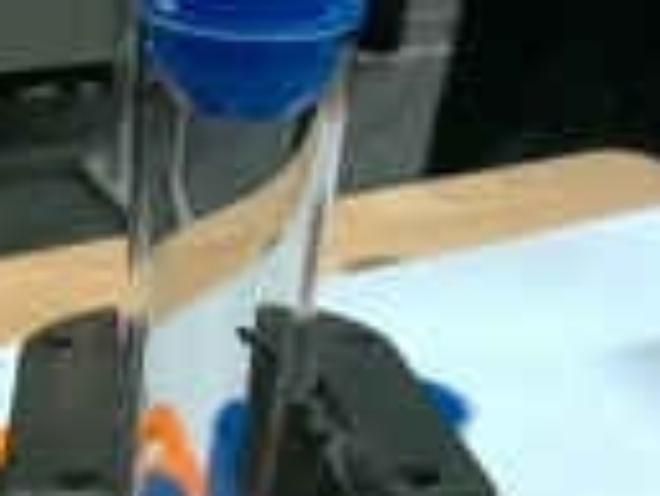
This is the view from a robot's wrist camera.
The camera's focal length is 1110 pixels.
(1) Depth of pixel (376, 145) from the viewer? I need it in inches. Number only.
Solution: 91.1
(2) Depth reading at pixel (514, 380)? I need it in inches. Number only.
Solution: 16.7
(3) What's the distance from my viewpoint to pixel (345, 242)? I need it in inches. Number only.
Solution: 21.8
